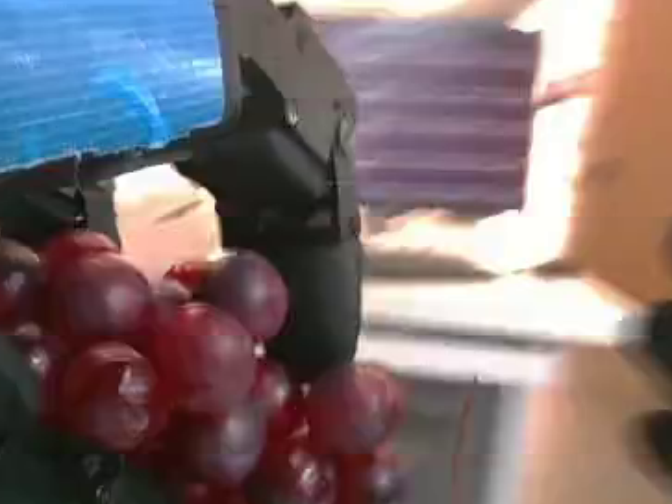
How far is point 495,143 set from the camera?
4.228ft

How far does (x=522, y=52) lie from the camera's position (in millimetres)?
1247

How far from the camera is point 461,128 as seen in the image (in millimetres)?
1289

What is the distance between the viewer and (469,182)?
131.4cm

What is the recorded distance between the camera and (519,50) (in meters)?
1.247
